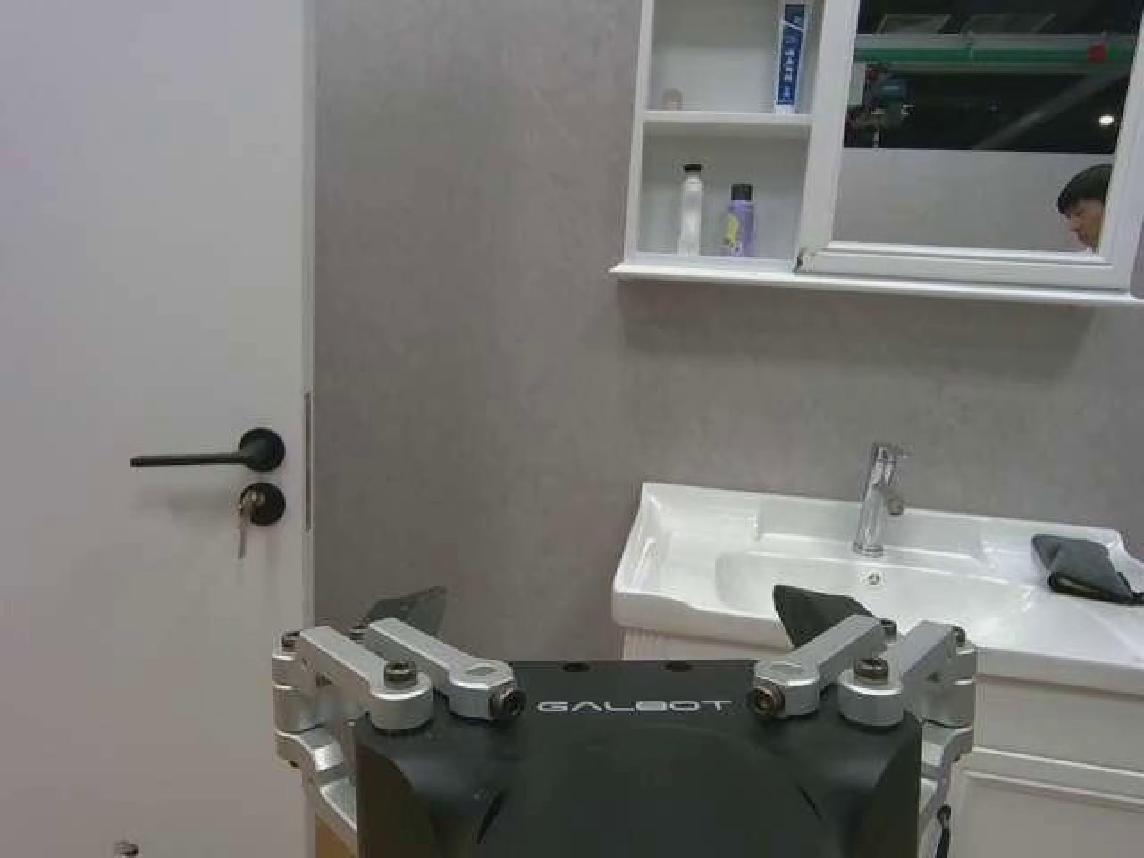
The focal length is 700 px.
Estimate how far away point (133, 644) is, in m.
0.246
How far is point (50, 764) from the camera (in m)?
0.236
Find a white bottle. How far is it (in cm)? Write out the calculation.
Location: (692, 186)
Edge pixels: (688, 255), (694, 166)
Size in pixels = sqrt((694 - 688)^2 + (255 - 166)^2) = 89 px
Real size: about 3.3 cm
Distance = focal length * real size / size in pixels = 700 * 3.3 / 89 = 26.0 cm
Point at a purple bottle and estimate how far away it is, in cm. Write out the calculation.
Location: (740, 213)
Edge pixels: (739, 185), (739, 256)
Size in pixels = 256 - 185 = 71 px
Real size: about 2.8 cm
Distance = focal length * real size / size in pixels = 700 * 2.8 / 71 = 27.6 cm
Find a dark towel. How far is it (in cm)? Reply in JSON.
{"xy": [1078, 563], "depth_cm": 24.9}
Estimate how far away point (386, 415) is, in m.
0.307
